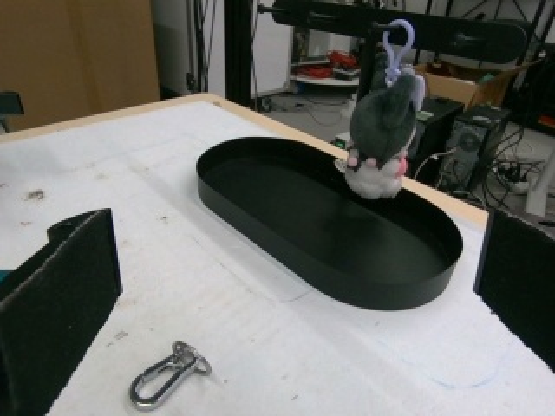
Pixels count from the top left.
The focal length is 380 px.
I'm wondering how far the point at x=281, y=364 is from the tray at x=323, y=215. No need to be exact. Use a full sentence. The estimated distance from the point at x=281, y=364 to the tray at x=323, y=215 is 182 mm.
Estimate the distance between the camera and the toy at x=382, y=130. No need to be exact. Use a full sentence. The distance from the camera to the toy at x=382, y=130 is 335 mm.
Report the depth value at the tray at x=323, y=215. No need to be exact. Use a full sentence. The estimated depth of the tray at x=323, y=215 from the camera is 399 mm.
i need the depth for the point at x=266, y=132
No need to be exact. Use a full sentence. The distance between the lens and the point at x=266, y=132 is 578 mm.
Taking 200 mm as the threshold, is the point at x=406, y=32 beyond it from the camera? Yep.
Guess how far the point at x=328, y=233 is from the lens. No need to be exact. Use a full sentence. The camera is separated from the point at x=328, y=233 by 374 mm.
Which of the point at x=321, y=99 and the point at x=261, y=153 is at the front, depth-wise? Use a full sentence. In this photo, of the point at x=321, y=99 and the point at x=261, y=153, the one closer to the camera is the point at x=261, y=153.
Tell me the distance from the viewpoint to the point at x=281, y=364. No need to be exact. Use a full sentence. The point at x=281, y=364 appears at a camera distance of 252 mm.
